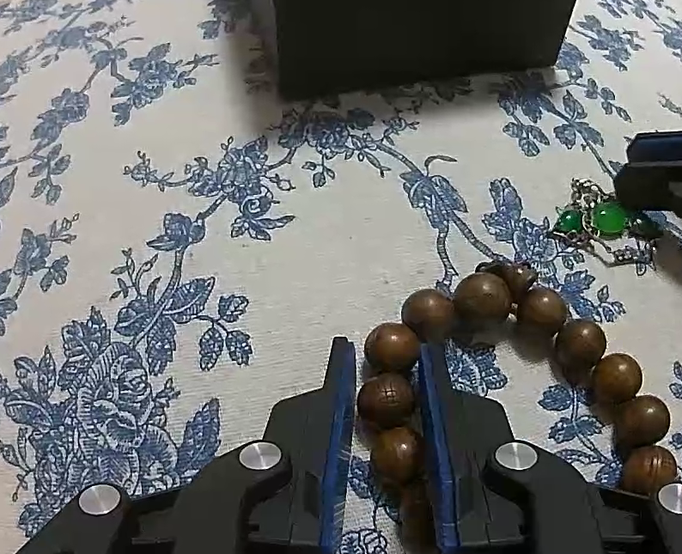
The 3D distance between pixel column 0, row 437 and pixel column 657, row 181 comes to twenty-one centimetres.
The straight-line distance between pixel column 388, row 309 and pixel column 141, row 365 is seven centimetres.
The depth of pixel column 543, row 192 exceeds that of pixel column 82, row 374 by four centimetres.
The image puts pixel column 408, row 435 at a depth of twelve centimetres.
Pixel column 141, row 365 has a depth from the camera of thirteen centimetres.
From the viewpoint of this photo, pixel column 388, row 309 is fourteen centimetres away.
